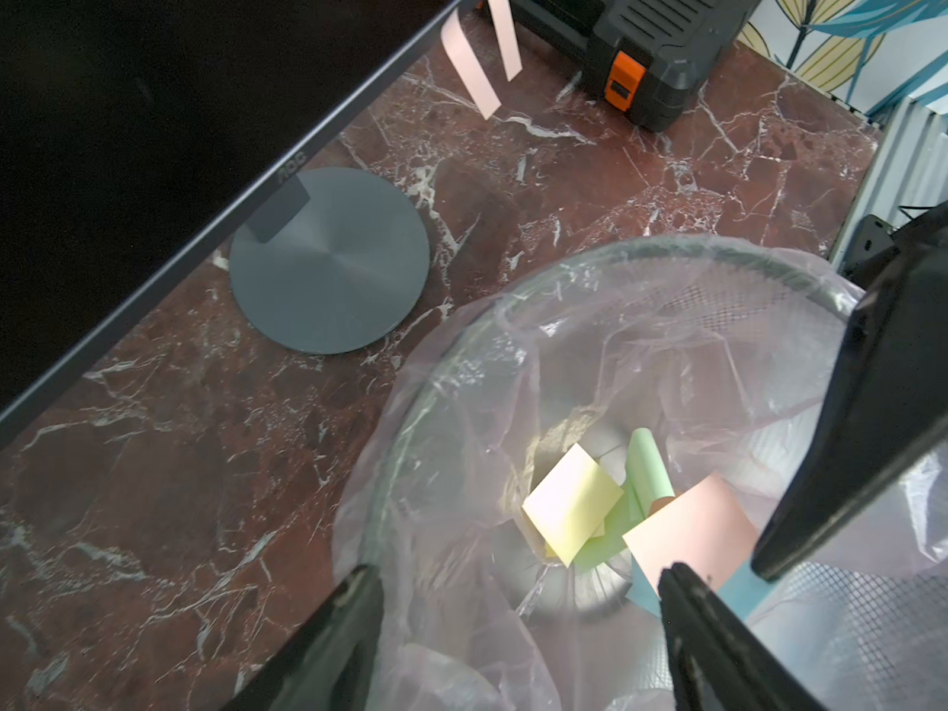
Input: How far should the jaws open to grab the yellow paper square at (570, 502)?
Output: 7.0cm
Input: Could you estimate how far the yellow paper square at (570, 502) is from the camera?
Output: 30.8cm
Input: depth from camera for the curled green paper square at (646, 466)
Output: 28.4cm
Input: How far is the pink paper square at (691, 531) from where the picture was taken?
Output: 24.8cm
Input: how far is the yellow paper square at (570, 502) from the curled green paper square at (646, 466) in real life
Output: 6.6cm
